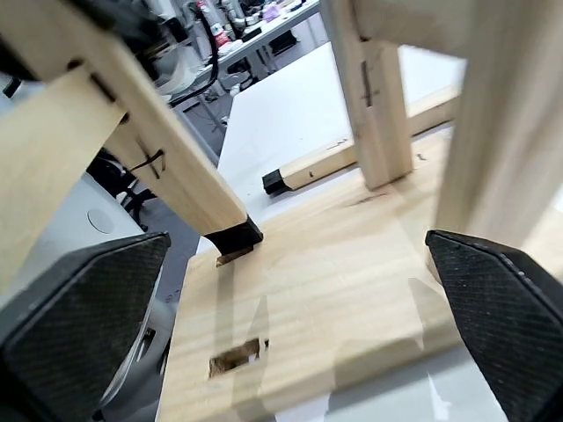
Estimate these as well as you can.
1. Which is nearer to us in this shot, pixel (x=107, y=287) or pixel (x=347, y=237)?
Pretty sure it's pixel (x=107, y=287).
2. Which is at less depth: pixel (x=193, y=177) or pixel (x=54, y=25)?
That would be pixel (x=54, y=25).
3. How much distance separates the camera from pixel (x=232, y=374)?
It's 0.159m away.
